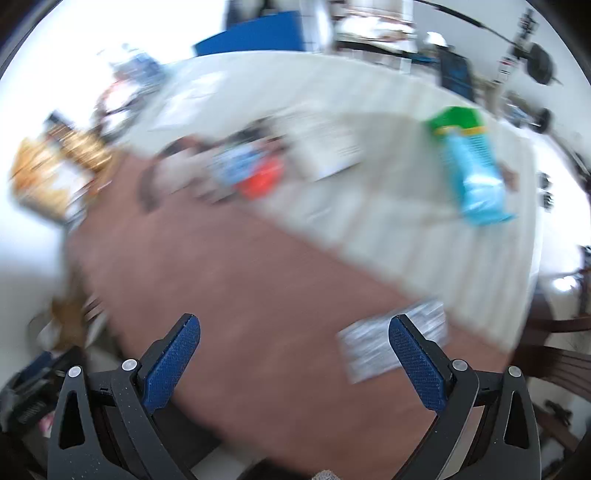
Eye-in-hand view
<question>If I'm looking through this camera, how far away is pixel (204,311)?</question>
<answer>Roughly 27.5 cm.</answer>
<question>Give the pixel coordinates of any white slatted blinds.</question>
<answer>The camera can't see the white slatted blinds from here.</answer>
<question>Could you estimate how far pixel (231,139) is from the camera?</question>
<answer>Roughly 33.9 cm.</answer>
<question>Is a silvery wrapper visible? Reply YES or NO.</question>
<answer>YES.</answer>
